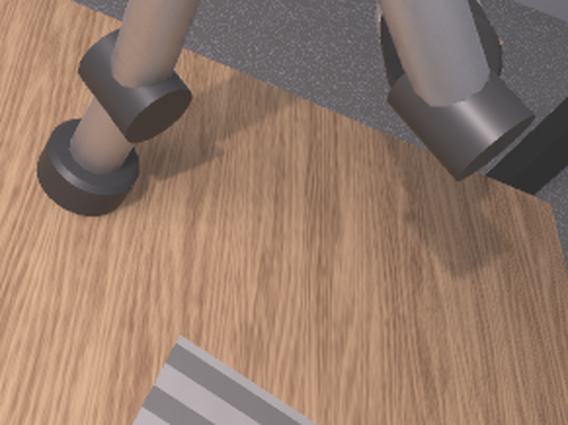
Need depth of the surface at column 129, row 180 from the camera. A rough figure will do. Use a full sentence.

The surface at column 129, row 180 appears at a camera distance of 0.65m.

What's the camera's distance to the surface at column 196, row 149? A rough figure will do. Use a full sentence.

Seen from the camera, the surface at column 196, row 149 lies at a depth of 0.75m.

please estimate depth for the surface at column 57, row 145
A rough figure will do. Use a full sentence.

The range from the camera to the surface at column 57, row 145 is 0.64m.

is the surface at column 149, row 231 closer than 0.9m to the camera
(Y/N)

Y

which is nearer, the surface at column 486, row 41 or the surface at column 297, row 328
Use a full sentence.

Comparing the surface at column 486, row 41 and the surface at column 297, row 328, the smaller distance from the camera belongs to the surface at column 486, row 41.

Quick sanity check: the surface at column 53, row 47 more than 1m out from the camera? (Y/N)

N

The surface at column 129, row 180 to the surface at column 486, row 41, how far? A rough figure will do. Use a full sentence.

distance from the surface at column 129, row 180 to the surface at column 486, row 41 is roughly 0.27m

